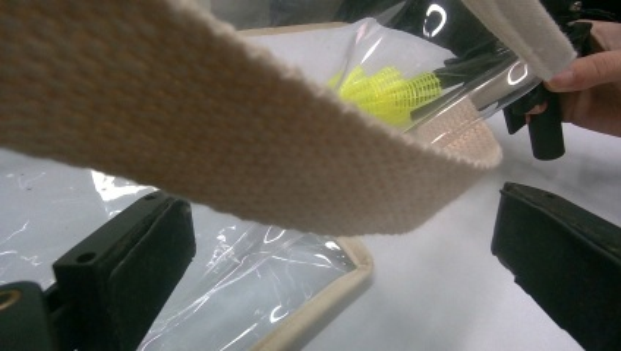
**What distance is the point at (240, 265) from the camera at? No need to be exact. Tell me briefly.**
Roughly 17 cm.

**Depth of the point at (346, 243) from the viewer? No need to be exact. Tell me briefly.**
Close to 18 cm.

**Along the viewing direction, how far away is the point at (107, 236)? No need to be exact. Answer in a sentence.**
The depth is 6 cm.

